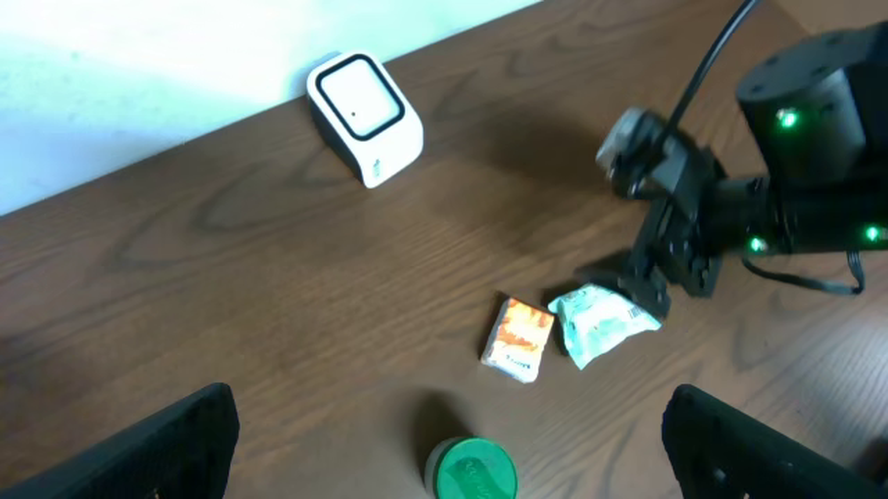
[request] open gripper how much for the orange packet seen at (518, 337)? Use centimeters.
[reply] 6 cm
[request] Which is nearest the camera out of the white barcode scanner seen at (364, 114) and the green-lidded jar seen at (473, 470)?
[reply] The green-lidded jar
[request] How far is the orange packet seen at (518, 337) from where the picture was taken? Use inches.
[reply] 18 in
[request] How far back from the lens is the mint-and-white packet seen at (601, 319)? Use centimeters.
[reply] 49 cm
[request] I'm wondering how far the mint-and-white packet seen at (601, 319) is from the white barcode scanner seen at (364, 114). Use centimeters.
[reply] 34 cm
